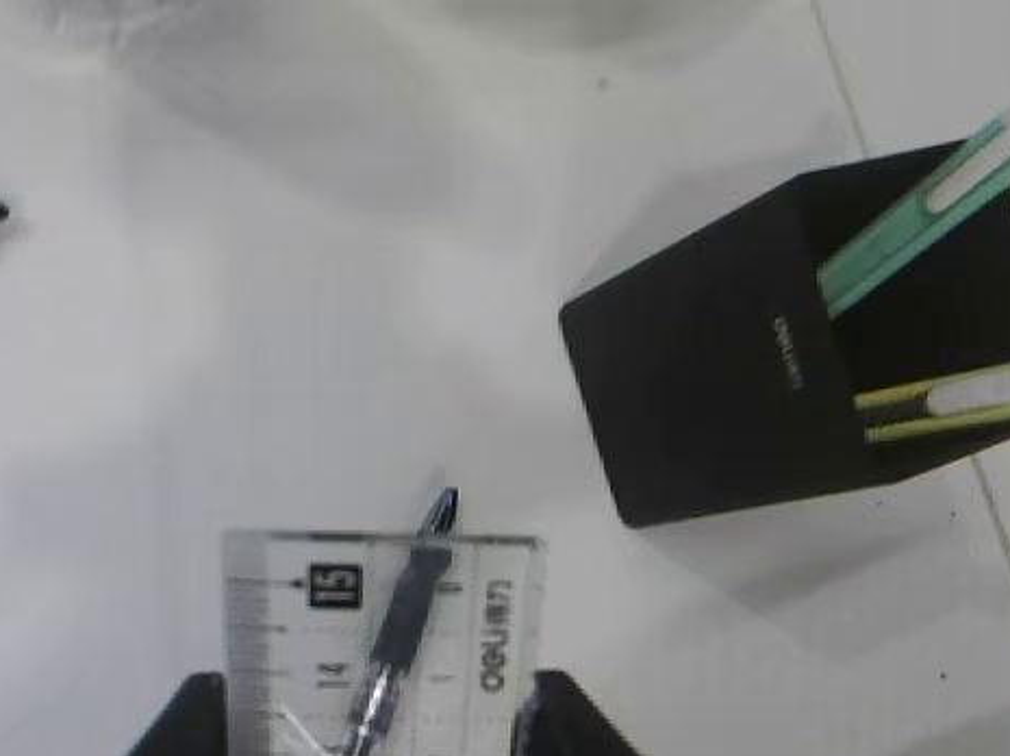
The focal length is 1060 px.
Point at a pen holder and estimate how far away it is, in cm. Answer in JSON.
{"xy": [720, 379], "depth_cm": 28.2}
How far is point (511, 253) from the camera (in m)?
0.338
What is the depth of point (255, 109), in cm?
31.2
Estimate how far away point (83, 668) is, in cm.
27.0
